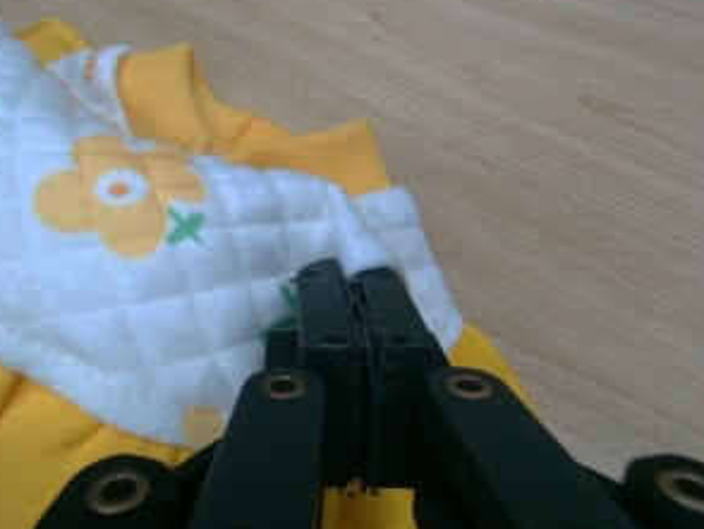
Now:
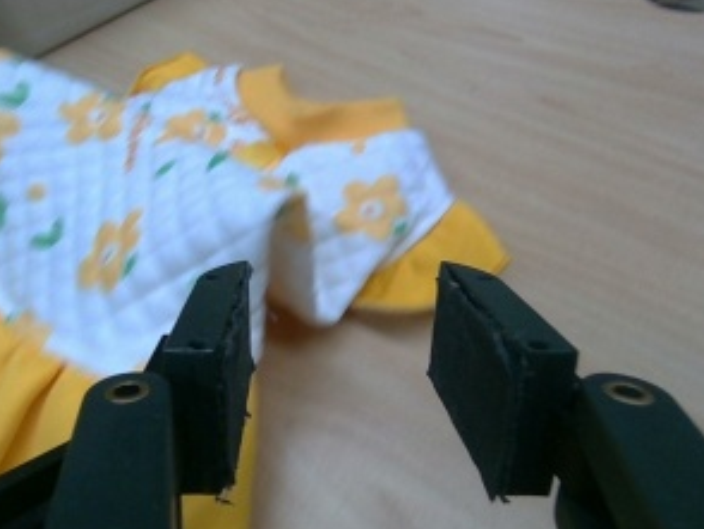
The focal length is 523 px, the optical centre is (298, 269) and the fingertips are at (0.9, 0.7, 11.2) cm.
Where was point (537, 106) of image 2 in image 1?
[576, 112]
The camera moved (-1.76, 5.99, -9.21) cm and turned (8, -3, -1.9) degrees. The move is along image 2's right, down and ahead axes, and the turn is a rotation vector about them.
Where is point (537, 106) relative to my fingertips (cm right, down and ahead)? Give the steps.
In image 1: (576, 112)
Lens distortion: small
With the camera's turn undone = (576, 112) rotated by (-8, 3, 1.9) degrees = (607, 195)
Shift in y = 195 - 106 = 89 px
Pixels from centre = 195 - 269 = -74 px
Depth = (focal length * move down - pixels from centre * move ahead) / shift = (523 * 5.99 - (-74) * (-9.21)) / 89 = (3132.77 - 681.54) / 89 = 2451.23 / 89 = 27.5 cm
Right of the camera ~ 12.7 cm
Down from the camera ~ -8.7 cm
Offset = (right, down, depth) - fingertips = (12.7, -8.7, 27.5) - (0.9, 0.7, 11.2) = (11.8, -9.4, 16.3) cm
Between the fingers? no
